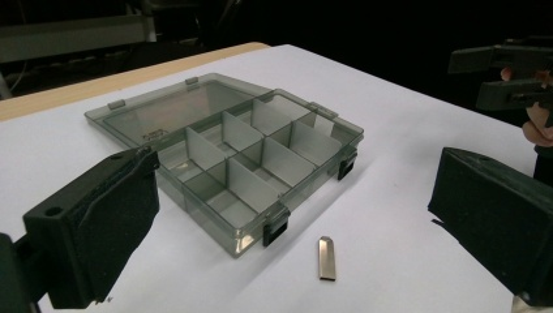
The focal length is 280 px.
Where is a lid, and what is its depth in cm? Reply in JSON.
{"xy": [142, 118], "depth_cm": 34.9}
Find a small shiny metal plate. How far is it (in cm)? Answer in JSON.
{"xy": [328, 264], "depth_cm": 22.6}
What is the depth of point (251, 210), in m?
0.262
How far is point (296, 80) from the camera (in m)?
0.505
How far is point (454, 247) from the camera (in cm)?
25.7
